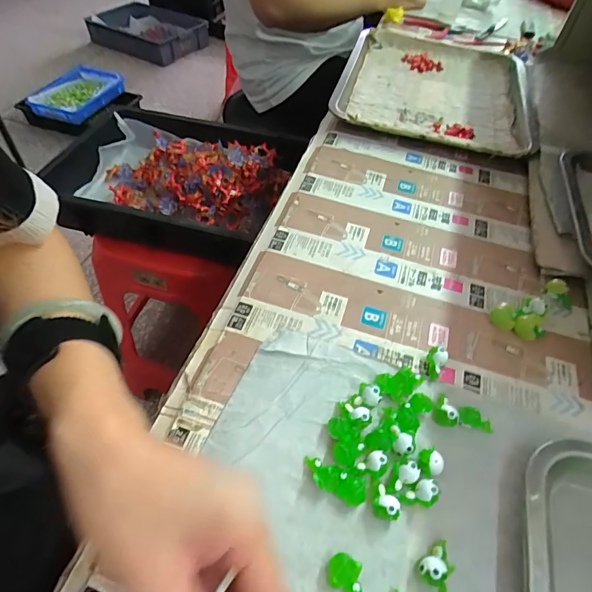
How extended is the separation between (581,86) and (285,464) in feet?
2.088

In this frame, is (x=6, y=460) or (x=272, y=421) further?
(x=272, y=421)

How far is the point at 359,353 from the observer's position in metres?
0.328

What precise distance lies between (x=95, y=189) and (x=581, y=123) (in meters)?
0.849

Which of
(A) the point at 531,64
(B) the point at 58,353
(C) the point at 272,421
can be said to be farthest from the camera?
(A) the point at 531,64

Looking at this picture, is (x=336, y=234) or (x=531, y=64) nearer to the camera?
(x=336, y=234)

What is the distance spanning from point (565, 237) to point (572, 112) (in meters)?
0.237

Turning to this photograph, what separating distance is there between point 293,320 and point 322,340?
3.0 centimetres

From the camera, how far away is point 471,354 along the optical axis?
334mm

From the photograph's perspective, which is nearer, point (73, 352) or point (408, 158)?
point (73, 352)

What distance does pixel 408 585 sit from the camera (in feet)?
0.772

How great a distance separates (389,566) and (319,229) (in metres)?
0.285

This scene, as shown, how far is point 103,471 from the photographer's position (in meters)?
0.163

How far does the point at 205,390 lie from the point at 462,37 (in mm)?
814

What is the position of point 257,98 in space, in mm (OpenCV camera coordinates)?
(-96, -497, 1042)

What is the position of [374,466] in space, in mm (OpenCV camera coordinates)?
(50, 108, 262)

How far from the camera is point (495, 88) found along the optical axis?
633mm

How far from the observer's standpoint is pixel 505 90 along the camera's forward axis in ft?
2.057

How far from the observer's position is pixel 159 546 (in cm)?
15.3

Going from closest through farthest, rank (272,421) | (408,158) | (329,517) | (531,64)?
1. (329,517)
2. (272,421)
3. (408,158)
4. (531,64)

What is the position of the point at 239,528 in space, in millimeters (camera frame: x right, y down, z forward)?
(-22, 89, 159)

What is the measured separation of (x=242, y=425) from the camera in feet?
0.932

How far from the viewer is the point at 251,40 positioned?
973mm
